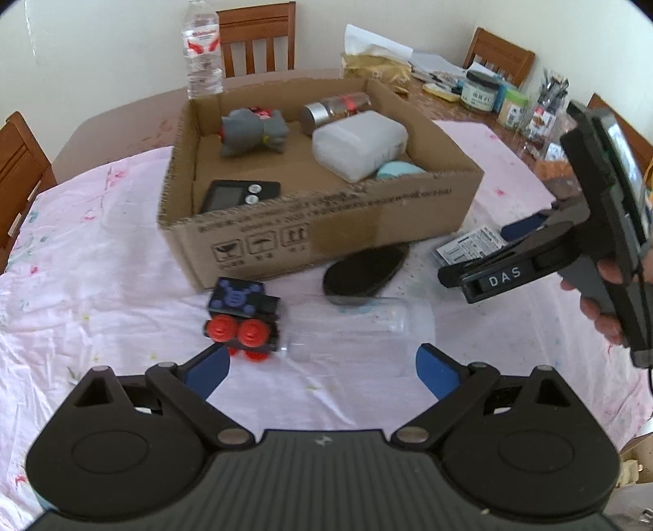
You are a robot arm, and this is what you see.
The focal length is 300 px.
- Which sits further from the lens, the cardboard box at pixel column 318, row 229 or the grey toy at pixel column 253, row 131?
Options: the grey toy | the cardboard box
- the grey toy
- How much farther than pixel column 392, row 327 is pixel column 259, row 127 from the camera?
Options: 69 mm | 32 mm | 7 mm | 15 mm
- 69 mm
- I'd like the distance from the camera to the black timer at pixel column 241, row 194.
Options: 260 mm | 141 mm
- 260 mm
